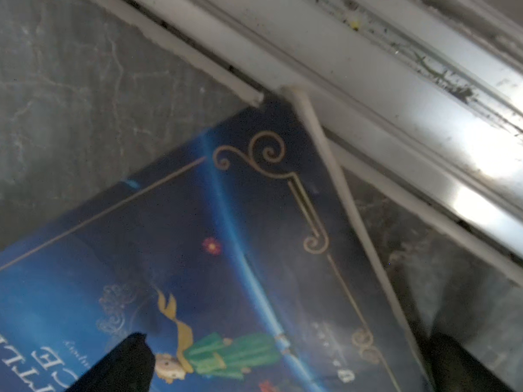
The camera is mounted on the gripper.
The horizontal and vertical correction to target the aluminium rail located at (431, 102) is 4 cm right and 7 cm up.
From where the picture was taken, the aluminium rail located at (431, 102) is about 8 cm away.
